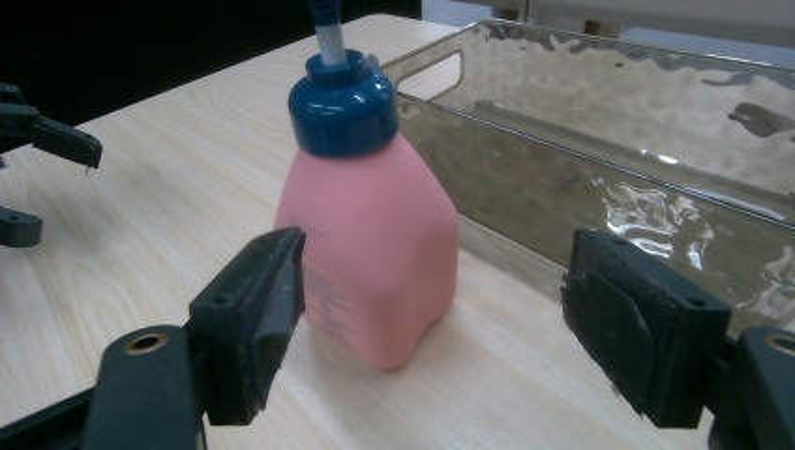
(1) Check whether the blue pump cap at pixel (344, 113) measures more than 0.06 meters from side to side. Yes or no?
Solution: no
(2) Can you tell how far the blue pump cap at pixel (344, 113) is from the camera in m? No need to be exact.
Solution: roughly 0.13 meters
